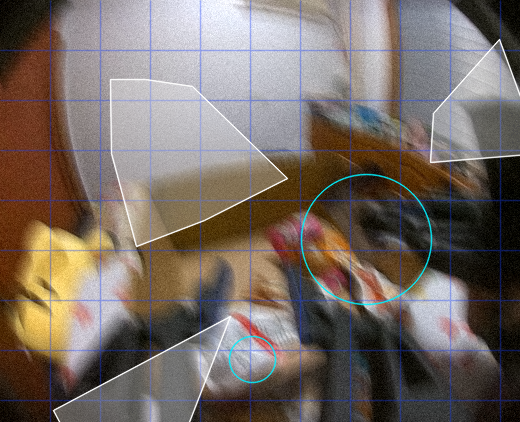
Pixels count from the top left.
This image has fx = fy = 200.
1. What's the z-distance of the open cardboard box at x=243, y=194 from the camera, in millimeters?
About 288 millimeters.
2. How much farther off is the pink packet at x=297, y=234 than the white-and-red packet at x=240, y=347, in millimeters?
Around 110 millimeters deeper.
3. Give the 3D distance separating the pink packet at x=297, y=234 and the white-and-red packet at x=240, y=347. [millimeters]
~166 millimeters
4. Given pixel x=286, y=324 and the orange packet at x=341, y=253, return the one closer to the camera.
It looks like pixel x=286, y=324 is nearer.
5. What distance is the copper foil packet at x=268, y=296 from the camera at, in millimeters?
Looks like 227 millimeters.
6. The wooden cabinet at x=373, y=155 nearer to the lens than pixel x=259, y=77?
yes
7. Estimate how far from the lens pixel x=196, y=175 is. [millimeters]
About 247 millimeters from the camera.
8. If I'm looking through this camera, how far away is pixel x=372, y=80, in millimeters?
Estimated at 1389 millimeters.
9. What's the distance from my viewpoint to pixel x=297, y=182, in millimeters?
Somewhere near 313 millimeters.
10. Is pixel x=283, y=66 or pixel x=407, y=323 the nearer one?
Pixel x=407, y=323 is closest.
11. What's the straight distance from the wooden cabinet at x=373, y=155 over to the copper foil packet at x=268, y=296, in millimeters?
It's about 1499 millimeters.
